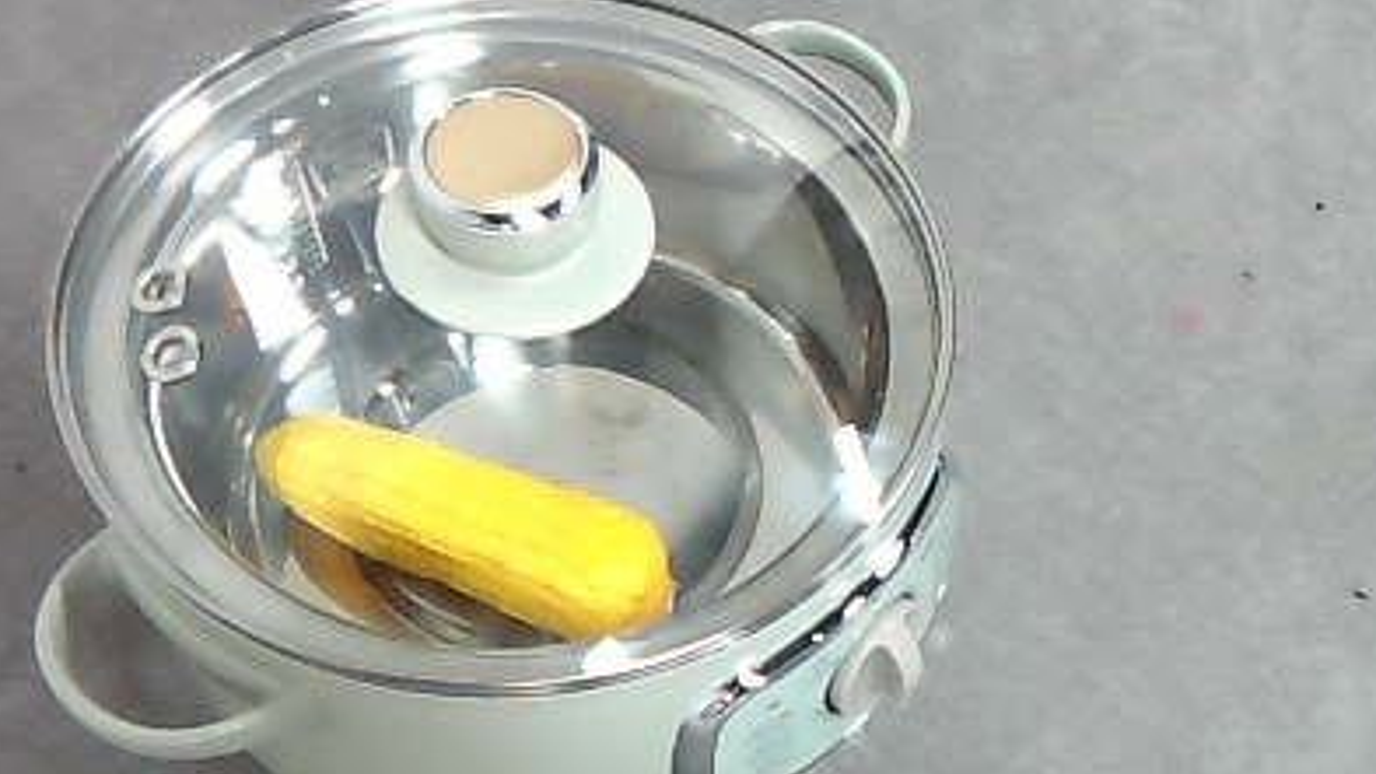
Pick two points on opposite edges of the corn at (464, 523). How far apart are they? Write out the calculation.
Actual size: about 3.8 cm
Edge pixels: (443, 587), (485, 461)
Apparent size = sqrt((485 - 443)^2 + (587 - 461)^2) = 133 px
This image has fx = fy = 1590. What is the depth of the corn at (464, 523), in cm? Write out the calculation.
Depth = focal length * actual size / apparent size = 1590 * 3.8 / 133 = 45.4 cm
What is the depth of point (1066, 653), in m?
0.56
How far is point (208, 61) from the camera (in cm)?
64.3
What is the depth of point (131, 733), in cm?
39.3
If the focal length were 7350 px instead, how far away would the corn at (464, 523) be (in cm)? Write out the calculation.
Depth = focal length * actual size / apparent size = 7350 * 3.8 / 133 = 210.0 cm
